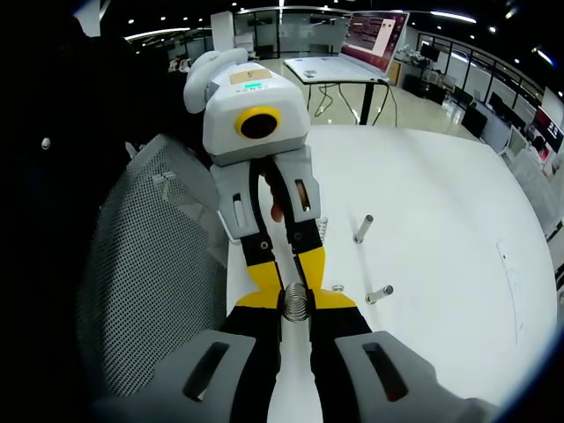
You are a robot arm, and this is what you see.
the surface at 146,166 vs the surface at 293,163, which is further away
Answer in JSON.

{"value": "surface at 146,166"}

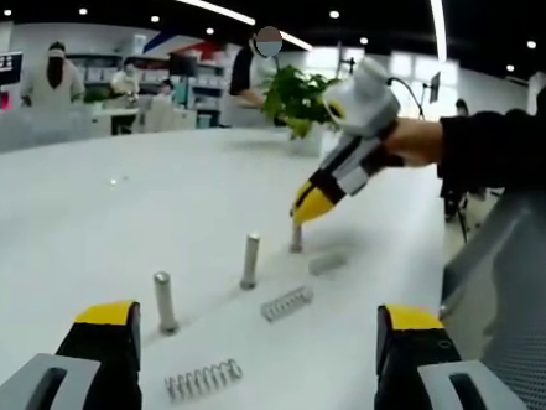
the surface at 126,61 vs the surface at 292,48, which is further away
Answer in JSON.

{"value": "surface at 292,48"}

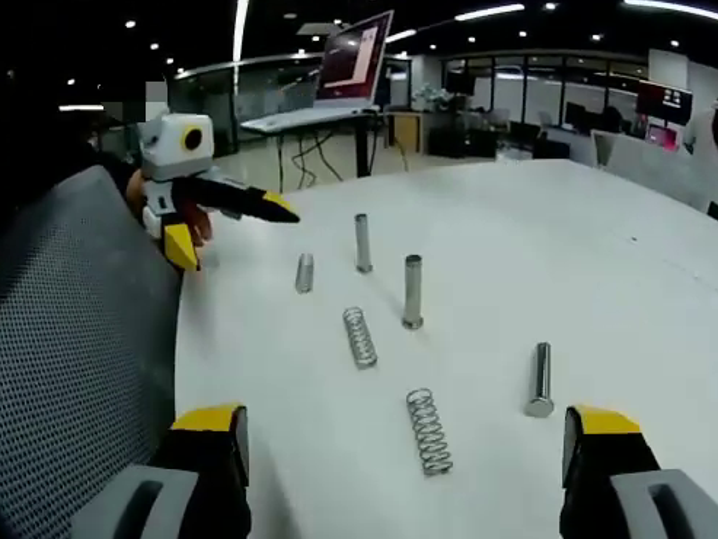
the surface at 149,248 vs the surface at 597,207, which is further away
Answer in JSON.

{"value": "surface at 597,207"}

